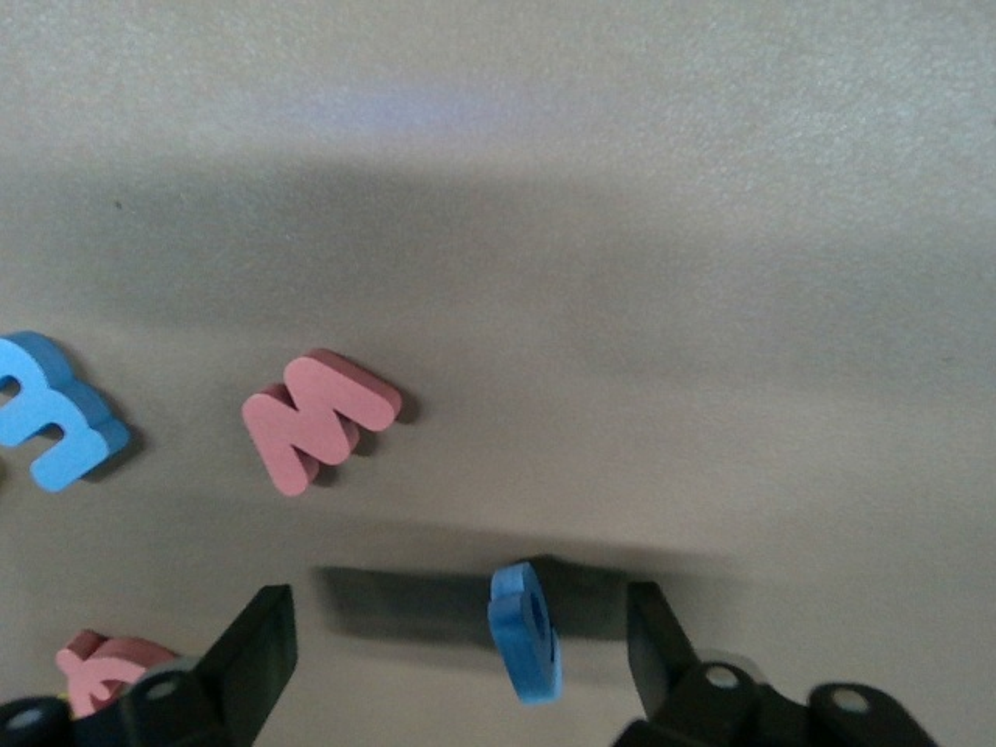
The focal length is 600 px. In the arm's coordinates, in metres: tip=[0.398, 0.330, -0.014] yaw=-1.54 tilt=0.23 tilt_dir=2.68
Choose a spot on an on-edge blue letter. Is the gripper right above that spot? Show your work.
On-edge blue letter: pixel (526, 632)
Where the gripper would land: (461, 595)
Gap right in the picture ≈ 0.019 m
Gap up in the picture ≈ 0.014 m (measured parallel to the ground, though from here the point appears below the landing spot)
Picture right, in the arm's axes = (cos(yaw), sin(yaw)) = (cos(-1.54), sin(-1.54)) = (0.031, -1.000)
Picture up, in the arm's axes = (-sin(yaw), cos(yaw)) = (1.000, 0.031)
Move = gap right · picture right + gap up · picture up = 0.019 · (0.031, -1.000) + 0.014 · (1.000, 0.031) = (0.015, -0.019) m
Target = tip + move = (0.398, 0.330) + (0.015, -0.019) = (0.413, 0.311) m
Distance to move = √(0.015² + (-0.019)²) = 0.024 m
Lined up (within 0.02 m)? 0.024 ≥ 0.02, so no
